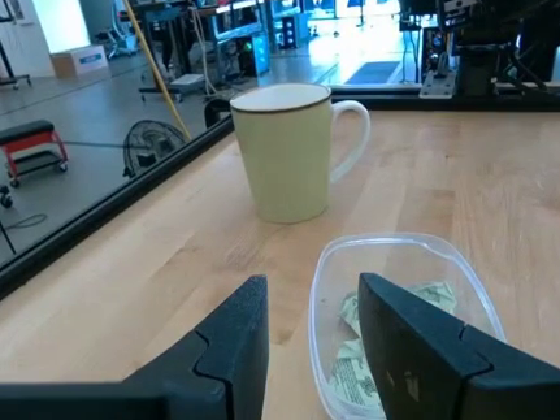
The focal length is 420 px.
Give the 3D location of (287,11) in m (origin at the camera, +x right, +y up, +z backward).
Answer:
(0.094, 2.494, -5.284)

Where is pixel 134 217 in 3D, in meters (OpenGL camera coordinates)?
(-0.164, -0.009, -0.469)

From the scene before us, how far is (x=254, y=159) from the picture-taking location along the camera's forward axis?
0.392m

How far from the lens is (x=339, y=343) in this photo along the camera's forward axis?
10.79 inches

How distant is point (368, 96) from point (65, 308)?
1.912 ft

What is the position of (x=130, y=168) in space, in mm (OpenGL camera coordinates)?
(-688, 191, -1919)

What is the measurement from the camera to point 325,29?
5475 millimetres

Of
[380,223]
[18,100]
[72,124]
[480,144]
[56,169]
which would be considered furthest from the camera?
[18,100]

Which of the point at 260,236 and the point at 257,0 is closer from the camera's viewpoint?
the point at 260,236

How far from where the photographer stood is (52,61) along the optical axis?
5506mm

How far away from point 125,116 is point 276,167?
4.016 meters

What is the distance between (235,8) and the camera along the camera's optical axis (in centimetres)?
481.4

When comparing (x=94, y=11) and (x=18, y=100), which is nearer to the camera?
(x=18, y=100)

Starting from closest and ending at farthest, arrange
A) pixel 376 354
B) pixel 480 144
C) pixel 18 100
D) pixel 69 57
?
pixel 376 354 → pixel 480 144 → pixel 18 100 → pixel 69 57

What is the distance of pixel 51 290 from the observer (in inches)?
14.24

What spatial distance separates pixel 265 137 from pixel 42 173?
3.190 meters

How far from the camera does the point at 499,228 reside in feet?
1.224

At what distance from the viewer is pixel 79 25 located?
5.738m

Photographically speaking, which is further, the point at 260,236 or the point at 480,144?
the point at 480,144

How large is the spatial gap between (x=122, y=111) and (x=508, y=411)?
4.602 m

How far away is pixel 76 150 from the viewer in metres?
3.439

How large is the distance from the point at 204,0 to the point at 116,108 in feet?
4.996

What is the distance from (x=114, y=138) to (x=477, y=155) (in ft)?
11.073
